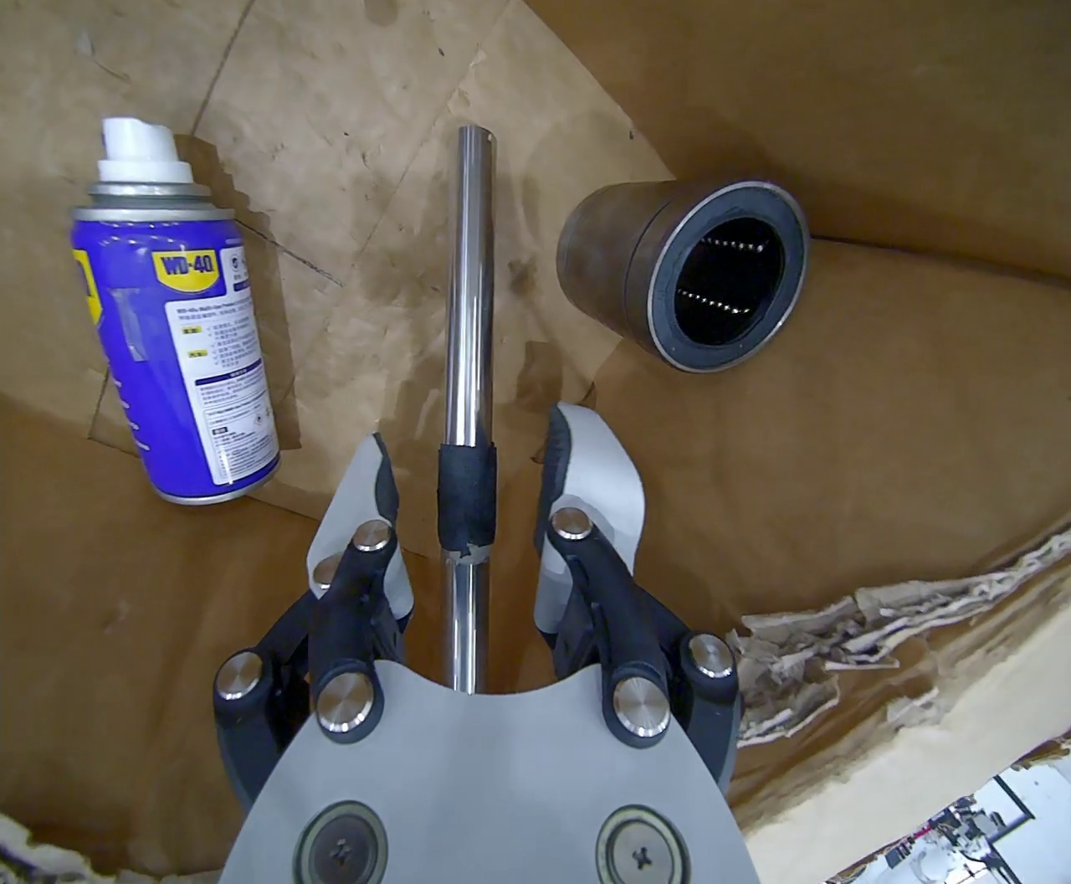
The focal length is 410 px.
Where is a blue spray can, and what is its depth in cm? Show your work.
Location: (179, 335)
Edges: (120, 117), (230, 500)
Size in pixels = √((230 - 120)² + (500 - 117)²) = 398 px
Actual size ≈ 11.9 cm
Distance = focal length · actual size / size in pixels = 410 · 11.9 / 398 = 12.3 cm
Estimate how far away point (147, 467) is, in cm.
13.7
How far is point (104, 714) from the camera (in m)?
0.100
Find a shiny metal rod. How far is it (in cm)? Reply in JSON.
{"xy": [467, 294], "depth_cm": 10.3}
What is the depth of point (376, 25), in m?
0.118
